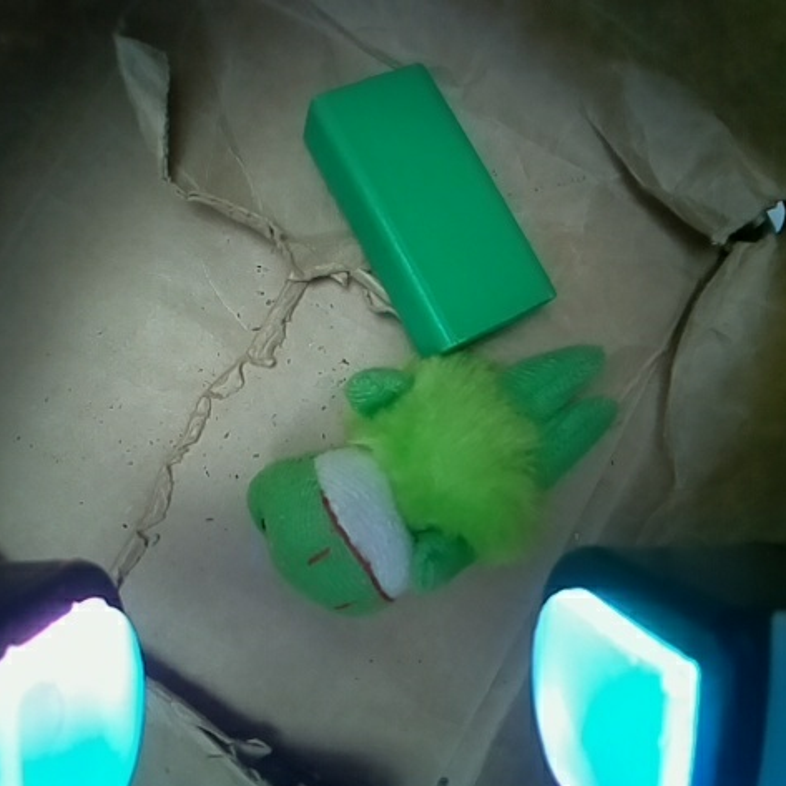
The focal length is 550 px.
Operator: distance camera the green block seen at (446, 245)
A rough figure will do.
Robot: 11 cm.
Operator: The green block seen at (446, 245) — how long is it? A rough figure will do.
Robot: 6 cm.
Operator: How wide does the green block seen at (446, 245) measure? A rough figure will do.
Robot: 3 cm.
